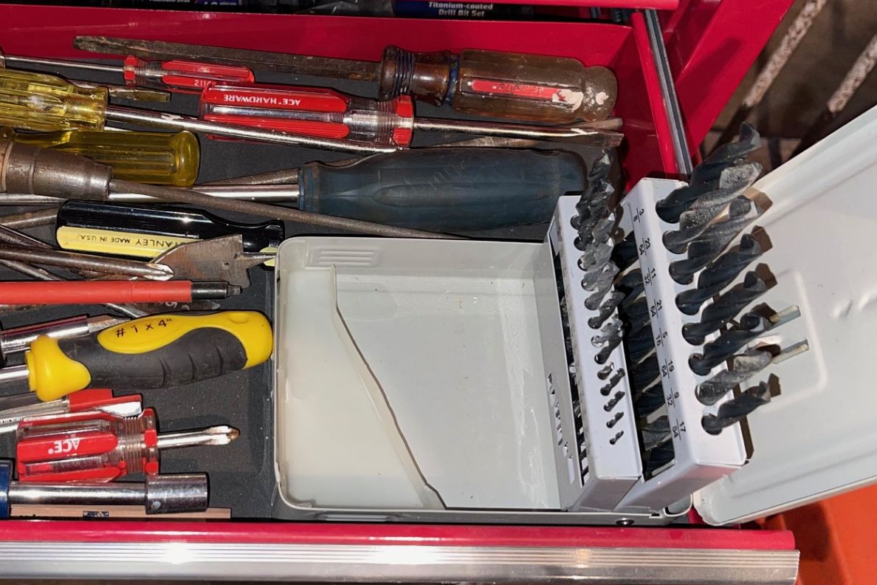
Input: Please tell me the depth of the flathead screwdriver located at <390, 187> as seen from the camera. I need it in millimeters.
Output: 551 mm
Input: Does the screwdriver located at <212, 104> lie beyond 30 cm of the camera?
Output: yes
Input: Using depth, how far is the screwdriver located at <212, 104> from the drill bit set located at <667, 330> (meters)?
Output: 0.195 m
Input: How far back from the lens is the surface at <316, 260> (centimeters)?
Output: 55.7 cm
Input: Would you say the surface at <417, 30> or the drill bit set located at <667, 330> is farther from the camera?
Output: the surface at <417, 30>
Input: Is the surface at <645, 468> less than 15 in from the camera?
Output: no
